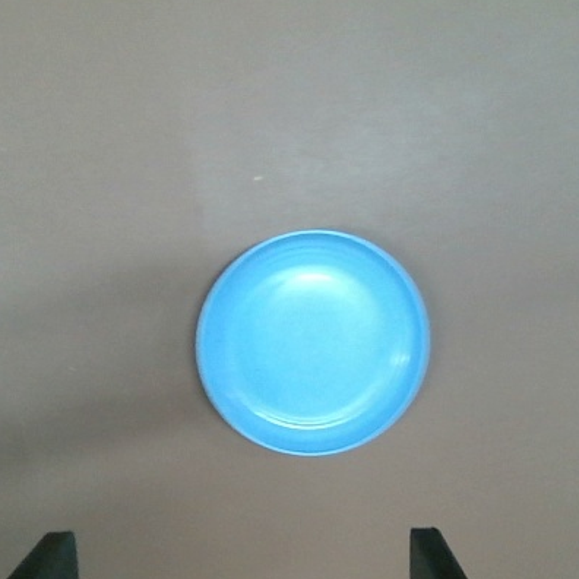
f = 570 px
[INFO] breadth of the plate (cm): 20.1
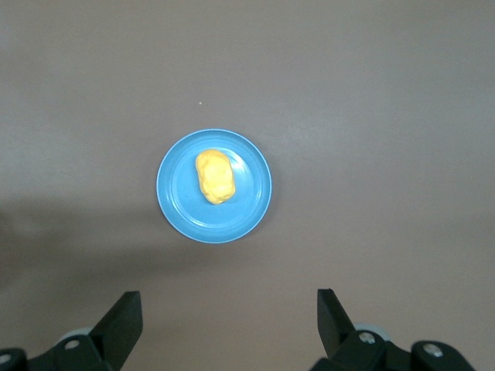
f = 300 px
[INFO] breadth of the potato (cm): 5.8
